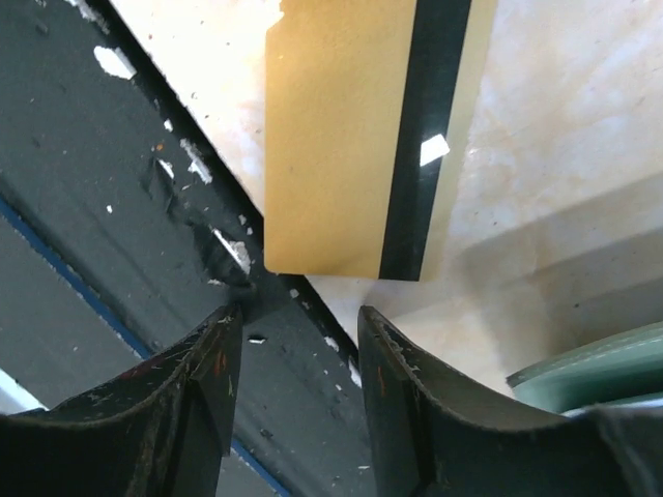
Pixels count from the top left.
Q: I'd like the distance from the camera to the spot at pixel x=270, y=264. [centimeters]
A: 14.1 cm
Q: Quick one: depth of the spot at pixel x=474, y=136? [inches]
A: 4.8 in
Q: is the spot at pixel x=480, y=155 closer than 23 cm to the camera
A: yep
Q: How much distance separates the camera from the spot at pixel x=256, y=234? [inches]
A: 5.4 in
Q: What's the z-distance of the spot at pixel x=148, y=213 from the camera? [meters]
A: 0.133 m
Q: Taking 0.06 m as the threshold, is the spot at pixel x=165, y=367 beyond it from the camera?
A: yep
